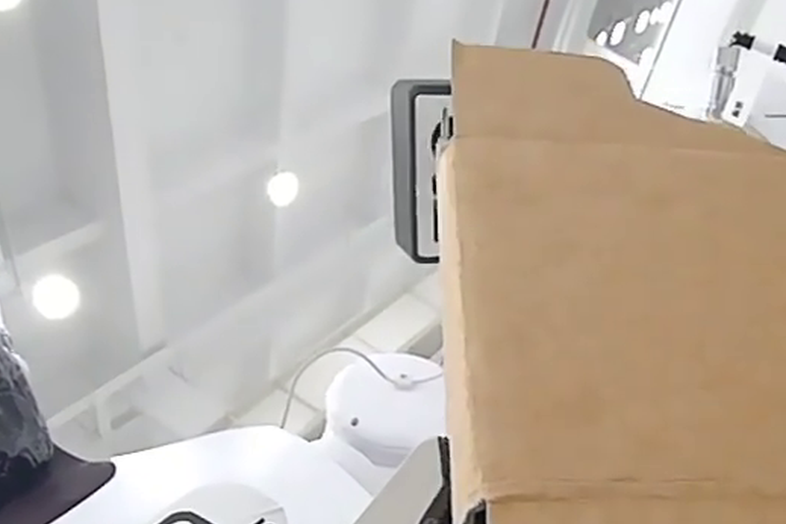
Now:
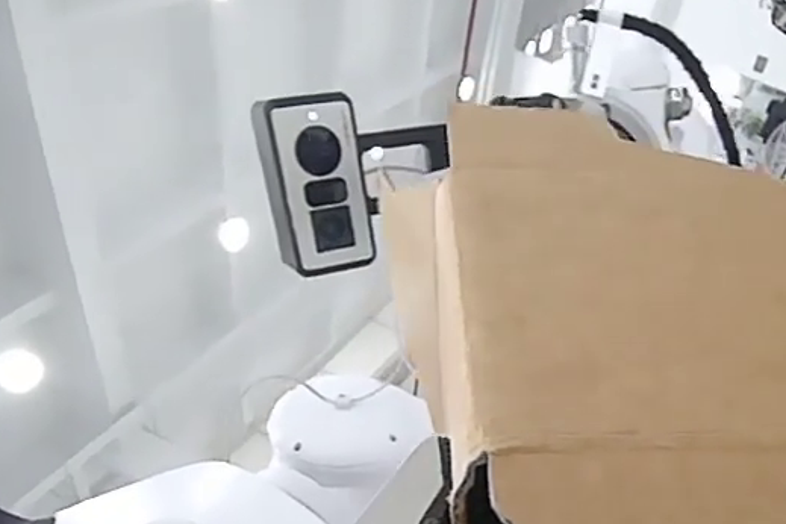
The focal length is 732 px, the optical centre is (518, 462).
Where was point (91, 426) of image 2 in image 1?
[120, 361]
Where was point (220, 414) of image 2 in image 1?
[246, 365]
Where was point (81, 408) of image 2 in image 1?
[112, 341]
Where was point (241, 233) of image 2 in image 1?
[290, 189]
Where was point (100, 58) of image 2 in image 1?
out of view
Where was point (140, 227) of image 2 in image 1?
[192, 170]
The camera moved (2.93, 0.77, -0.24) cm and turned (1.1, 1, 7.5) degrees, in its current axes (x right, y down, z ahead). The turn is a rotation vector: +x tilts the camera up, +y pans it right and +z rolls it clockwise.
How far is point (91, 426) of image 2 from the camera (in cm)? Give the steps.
Match in image 1: (120, 361)
Lens distortion: small
With the camera's turn undone = (120, 361) rotated by (-1.1, -1, -7.5) degrees = (95, 428)
Parallax in x = 95 - 91 = 4 px, too small to triangulate
Depth ≈ 457.4 cm
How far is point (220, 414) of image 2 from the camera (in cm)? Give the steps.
Match in image 1: (246, 365)
Lens distortion: small
With the camera's turn undone = (246, 365) rotated by (-1.1, -1, -7.5) degrees = (222, 416)
Parallax in x = 222 - 220 = 2 px, too small to triangulate
Depth ≈ 551.6 cm
